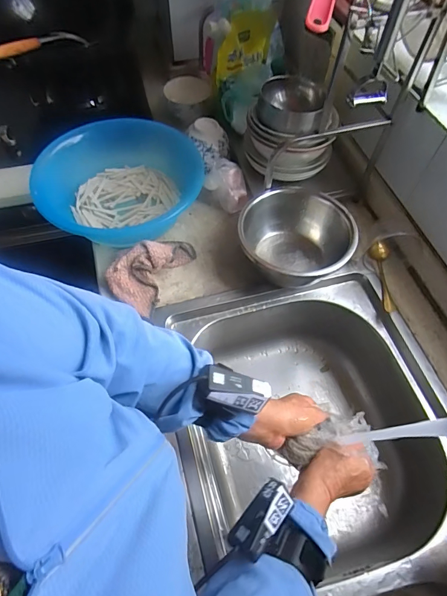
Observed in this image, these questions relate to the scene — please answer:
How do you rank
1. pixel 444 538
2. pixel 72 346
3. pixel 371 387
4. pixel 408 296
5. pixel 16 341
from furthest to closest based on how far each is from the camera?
pixel 371 387, pixel 408 296, pixel 444 538, pixel 72 346, pixel 16 341

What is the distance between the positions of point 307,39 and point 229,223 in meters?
0.446

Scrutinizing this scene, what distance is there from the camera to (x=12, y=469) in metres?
0.156

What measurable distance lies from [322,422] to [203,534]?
217 millimetres

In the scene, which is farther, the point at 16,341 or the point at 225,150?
the point at 225,150

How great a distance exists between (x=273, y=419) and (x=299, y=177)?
51.2 cm

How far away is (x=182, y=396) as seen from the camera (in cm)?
35.7

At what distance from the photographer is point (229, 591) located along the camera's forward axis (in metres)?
0.319

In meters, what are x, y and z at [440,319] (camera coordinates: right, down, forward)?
(0.378, 0.039, 0.637)

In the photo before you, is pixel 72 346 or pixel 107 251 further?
pixel 107 251

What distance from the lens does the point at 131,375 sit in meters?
0.329

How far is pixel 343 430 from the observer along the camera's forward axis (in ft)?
1.492

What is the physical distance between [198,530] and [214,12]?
1005 mm

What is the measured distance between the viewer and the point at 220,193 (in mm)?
722

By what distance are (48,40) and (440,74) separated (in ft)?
2.571

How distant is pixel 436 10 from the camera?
0.483 metres

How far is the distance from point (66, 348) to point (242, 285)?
44.4cm

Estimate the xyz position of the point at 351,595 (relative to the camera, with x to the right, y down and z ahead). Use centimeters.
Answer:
(16.1, 37.5, 44.5)

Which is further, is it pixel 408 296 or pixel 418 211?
pixel 418 211

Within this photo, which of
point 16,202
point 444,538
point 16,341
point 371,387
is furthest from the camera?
point 16,202

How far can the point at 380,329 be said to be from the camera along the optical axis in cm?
65.6

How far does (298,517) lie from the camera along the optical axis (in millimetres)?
360

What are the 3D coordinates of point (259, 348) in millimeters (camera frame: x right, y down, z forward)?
(78, 112, 787)
